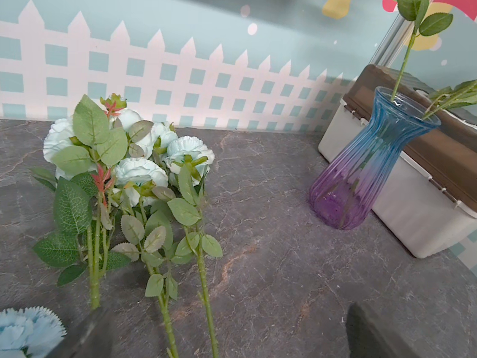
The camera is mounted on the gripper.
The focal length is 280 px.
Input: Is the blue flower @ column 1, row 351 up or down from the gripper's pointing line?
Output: down
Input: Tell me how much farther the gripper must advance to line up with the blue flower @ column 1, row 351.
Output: 5.9cm
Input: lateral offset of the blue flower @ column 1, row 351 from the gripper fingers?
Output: left by 16.0cm
